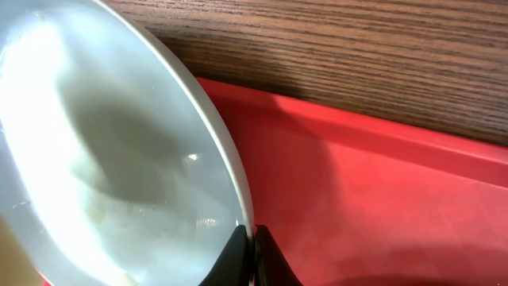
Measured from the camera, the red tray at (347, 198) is 4.4 inches away.
